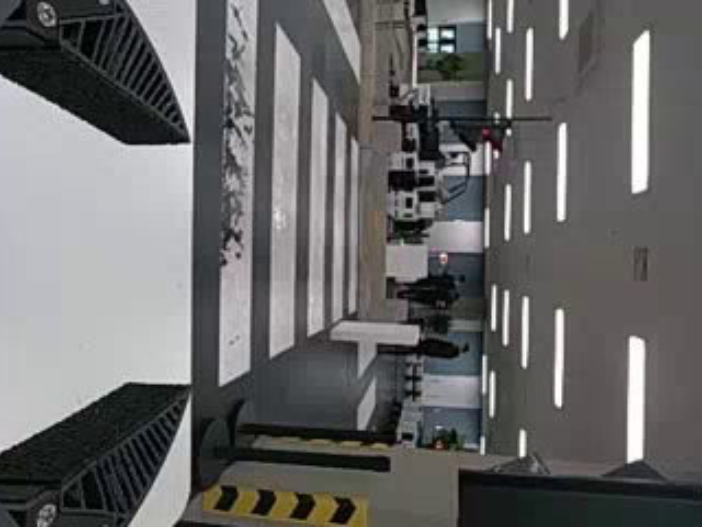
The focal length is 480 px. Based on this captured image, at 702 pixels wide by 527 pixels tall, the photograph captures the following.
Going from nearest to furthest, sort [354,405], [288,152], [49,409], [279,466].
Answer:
[49,409] → [279,466] → [288,152] → [354,405]

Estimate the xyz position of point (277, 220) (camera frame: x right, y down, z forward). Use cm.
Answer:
(-50.5, -29.4, 328.6)

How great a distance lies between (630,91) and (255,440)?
4085 mm

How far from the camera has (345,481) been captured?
2.457m

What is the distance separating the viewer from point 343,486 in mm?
2404

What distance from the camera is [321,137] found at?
175.15 inches

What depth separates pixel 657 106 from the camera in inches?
138.62

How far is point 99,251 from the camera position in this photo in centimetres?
49.4

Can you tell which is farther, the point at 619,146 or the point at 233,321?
the point at 619,146

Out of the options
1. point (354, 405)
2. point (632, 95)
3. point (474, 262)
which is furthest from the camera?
point (474, 262)

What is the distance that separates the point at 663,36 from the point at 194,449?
4.142 meters

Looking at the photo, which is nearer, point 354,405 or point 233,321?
point 233,321

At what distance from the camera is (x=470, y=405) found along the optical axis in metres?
12.173

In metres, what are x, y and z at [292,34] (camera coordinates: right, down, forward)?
(-0.434, -1.713, 3.543)

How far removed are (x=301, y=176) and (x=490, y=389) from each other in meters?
9.036

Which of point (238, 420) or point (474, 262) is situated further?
point (474, 262)

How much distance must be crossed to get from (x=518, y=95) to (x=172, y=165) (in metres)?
9.839

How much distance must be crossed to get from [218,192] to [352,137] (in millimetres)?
3819

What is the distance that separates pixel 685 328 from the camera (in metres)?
3.048

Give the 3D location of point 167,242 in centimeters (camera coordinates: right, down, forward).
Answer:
(-23.7, -2.7, 61.9)

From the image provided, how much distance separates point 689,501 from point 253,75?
2781 mm

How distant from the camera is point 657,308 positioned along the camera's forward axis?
11.304 ft

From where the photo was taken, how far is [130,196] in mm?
540
